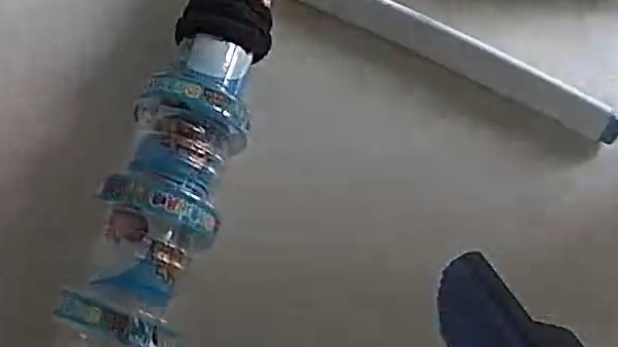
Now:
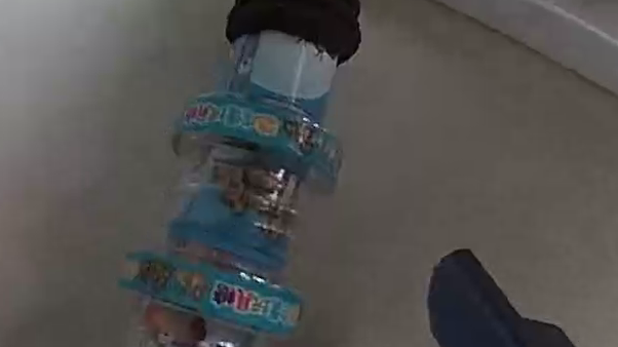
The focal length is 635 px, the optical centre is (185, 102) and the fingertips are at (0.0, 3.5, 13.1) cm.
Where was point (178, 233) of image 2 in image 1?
[132, 166]
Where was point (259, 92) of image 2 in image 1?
[192, 73]
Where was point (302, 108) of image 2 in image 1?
[223, 85]
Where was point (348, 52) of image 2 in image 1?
[262, 53]
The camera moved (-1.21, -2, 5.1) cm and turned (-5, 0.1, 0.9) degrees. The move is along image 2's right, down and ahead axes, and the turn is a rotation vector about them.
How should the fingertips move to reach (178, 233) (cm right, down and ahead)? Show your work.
In image 1: (132, 166)
Lens distortion: small
Without the rotation = (132, 166) rotated by (5, -0.1, -0.9) degrees = (132, 111)
Disparity in y = 111 − 233 = -122 px
Pixels from centre = 111 − 102 = 9 px
Depth = (focal length × move down − pixels from centre × move ahead) ÷ disparity = (635 × (-2) − 9 × 5.1) ÷ (-122) = (-1270 − 45.9) ÷ (-122) = -1315.9 ÷ (-122) = 10.8 cm
Right of the camera = (x − centre x) × depth ÷ focal length = (178 − 185) × 10.8 ÷ 635 = -0.1 cm
Down from the camera = (y − centre y) × depth ÷ focal length = (233 − 102) × 10.8 ÷ 635 = 2.2 cm
From the fingertips = (right, down, depth) − fingertips = (-0.1, 2.2, 10.8) − (0.0, 3.5, 13.1) = (-0.1, -1.3, -2.3) cm
Between the fingers? maybe
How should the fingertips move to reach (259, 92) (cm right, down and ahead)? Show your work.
In image 1: (192, 73)
Lens distortion: small
Without the rotation = (192, 73) rotated by (5, -0.1, -0.9) degrees = (190, 17)
Disparity in y = 17 − 92 = -75 px
Pixels from centre = 17 − 102 = -85 px
Depth = (focal length × move down − pixels from centre × move ahead) ÷ disparity = (635 × (-2) − (-85) × 5.1) ÷ (-75) = (-1270 − (-433.5)) ÷ (-75) = -836.5 ÷ (-75) = 11.2 cm
Right of the camera = (x − centre x) × depth ÷ focal length = (259 − 185) × 11.2 ÷ 635 = 1.3 cm
Down from the camera = (y − centre y) × depth ÷ focal length = (92 − 102) × 11.2 ÷ 635 = -0.2 cm
From the fingertips = (right, down, depth) − fingertips = (1.3, -0.2, 11.2) − (0.0, 3.5, 13.1) = (1.3, -3.7, -1.9) cm
Between the fingers? no
